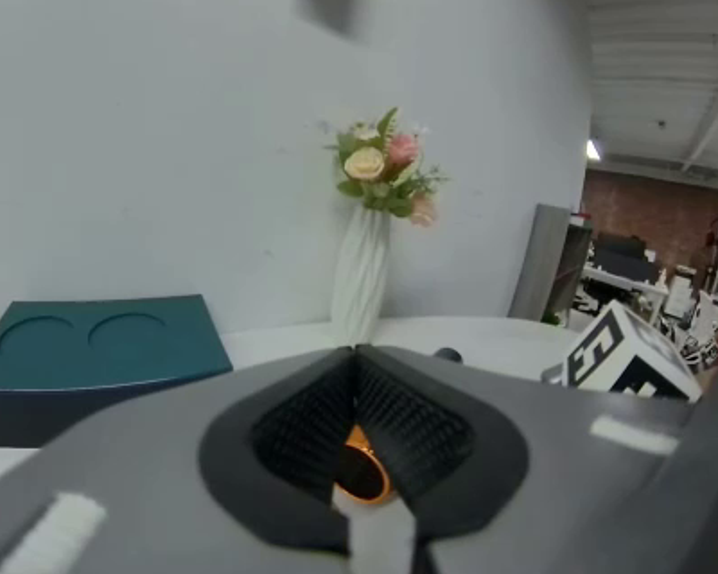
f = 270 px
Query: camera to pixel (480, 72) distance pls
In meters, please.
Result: 0.470
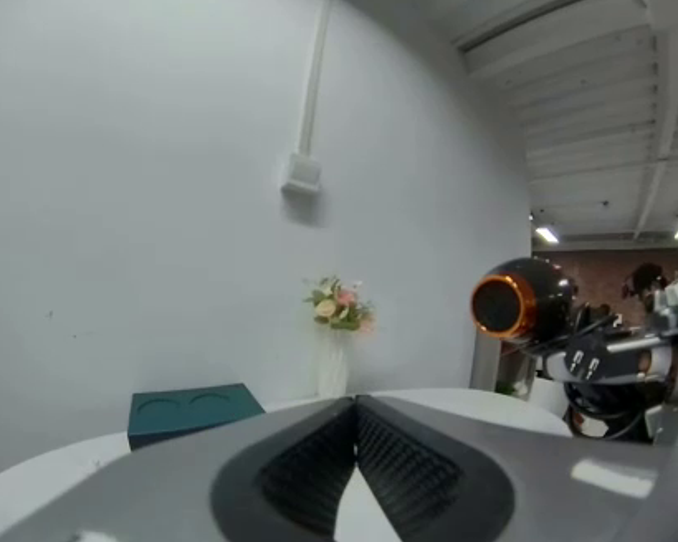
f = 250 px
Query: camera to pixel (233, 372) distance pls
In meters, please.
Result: 0.514
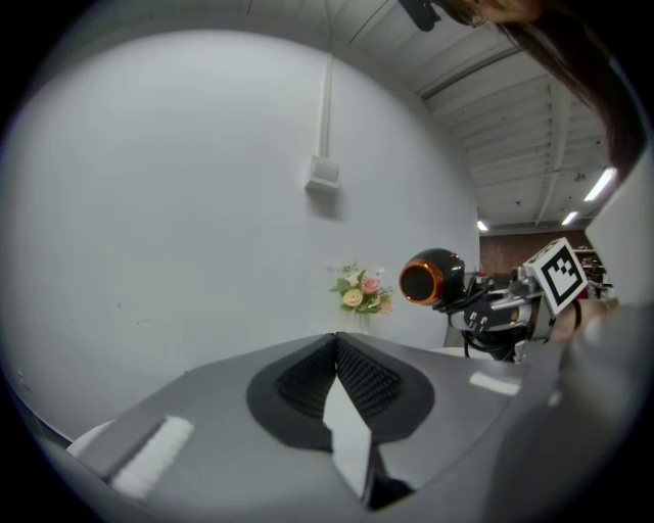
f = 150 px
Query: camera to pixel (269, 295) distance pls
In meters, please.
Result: 0.356
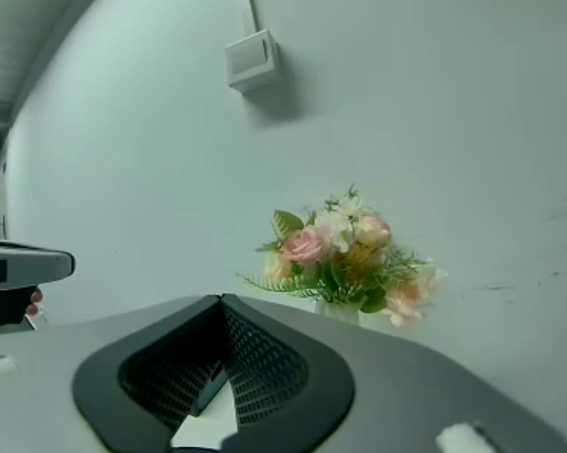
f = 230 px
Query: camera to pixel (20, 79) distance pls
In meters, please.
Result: 1.091
